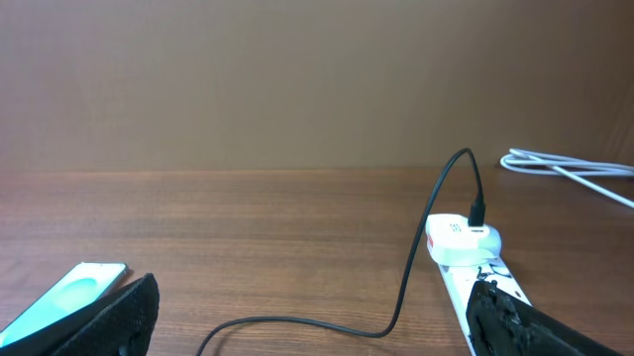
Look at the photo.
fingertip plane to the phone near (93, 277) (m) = 0.212
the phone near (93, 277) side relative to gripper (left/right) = left
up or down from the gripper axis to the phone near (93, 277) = down
